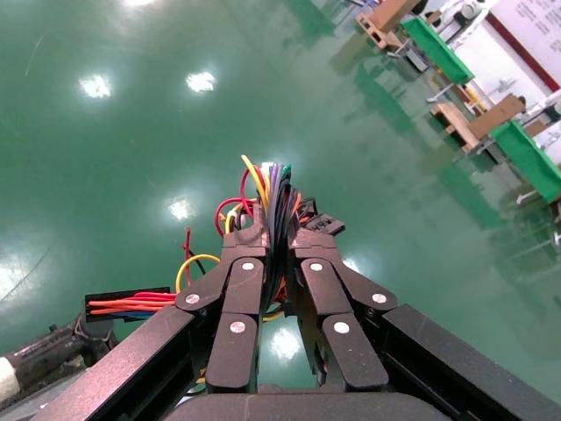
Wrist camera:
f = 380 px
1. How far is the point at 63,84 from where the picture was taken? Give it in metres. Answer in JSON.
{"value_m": 1.47}
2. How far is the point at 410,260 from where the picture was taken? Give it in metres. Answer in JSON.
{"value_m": 2.30}
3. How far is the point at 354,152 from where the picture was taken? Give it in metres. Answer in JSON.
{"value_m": 2.68}
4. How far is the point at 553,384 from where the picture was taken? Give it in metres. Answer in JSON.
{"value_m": 2.56}
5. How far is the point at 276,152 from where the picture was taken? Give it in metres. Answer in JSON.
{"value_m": 2.13}
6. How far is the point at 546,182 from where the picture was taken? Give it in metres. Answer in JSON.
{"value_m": 4.12}
